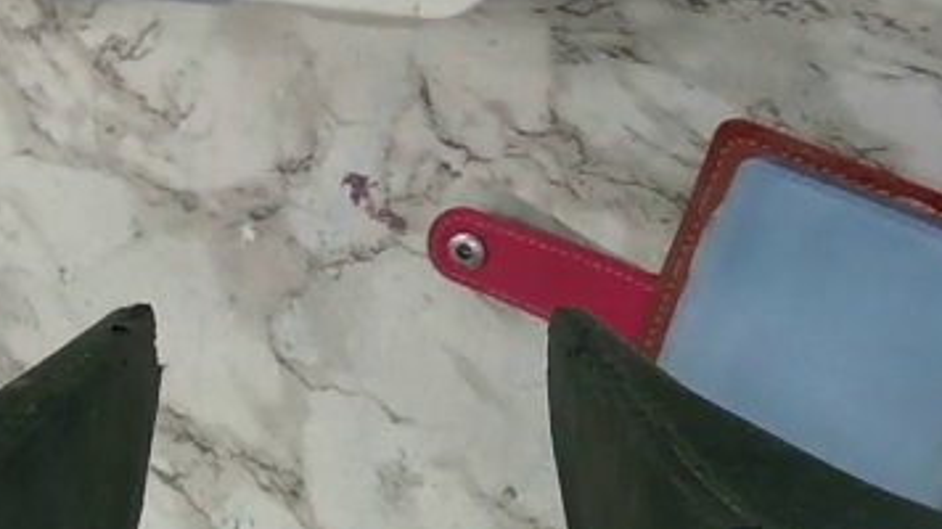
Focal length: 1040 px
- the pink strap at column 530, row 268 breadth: 2.0cm
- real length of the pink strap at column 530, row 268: 5.6cm
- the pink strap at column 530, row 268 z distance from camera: 25.3cm
